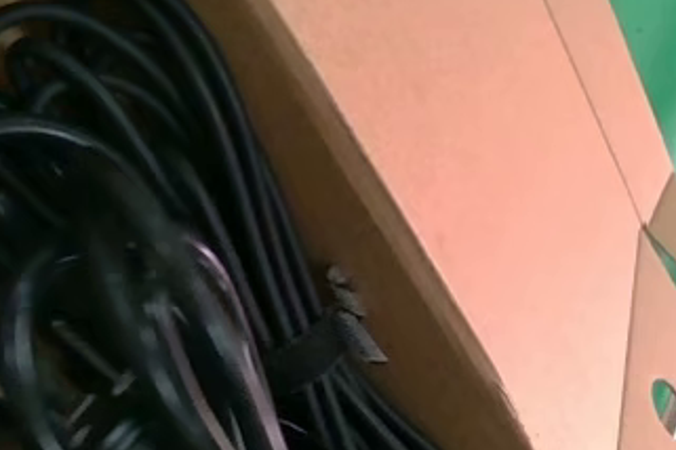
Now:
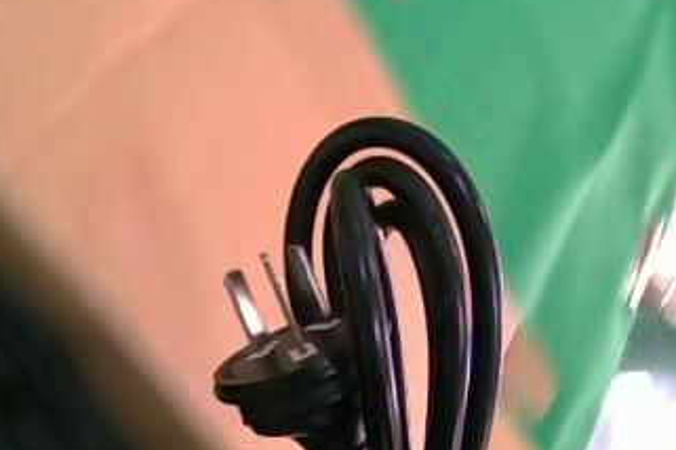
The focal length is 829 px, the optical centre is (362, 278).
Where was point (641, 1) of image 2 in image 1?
out of view
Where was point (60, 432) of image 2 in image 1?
[222, 177]
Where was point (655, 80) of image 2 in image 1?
out of view
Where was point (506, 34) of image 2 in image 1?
out of view
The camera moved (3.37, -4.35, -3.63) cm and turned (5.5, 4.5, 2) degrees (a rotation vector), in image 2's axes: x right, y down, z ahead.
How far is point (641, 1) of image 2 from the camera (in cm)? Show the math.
In image 1: out of view, so can't triangulate
Estimated depth ≈ 61.0 cm
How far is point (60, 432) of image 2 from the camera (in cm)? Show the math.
In image 1: (222, 177)
Lens distortion: small
Without the rotation = (222, 177) rotated by (-5.5, -4.5, -2) degrees = (153, 262)
Parallax in y = 262 - 432 = -170 px
Pixels from centre = 262 - 278 = -16 px
Depth = (focal length · move down - pixels from centre · move ahead) / parallax = (829 · (-4.35) - (-16) · (-3.63)) / (-170) = (-3606.15 - 58.08) / (-170) = -3664.23 / (-170) = 21.6 cm
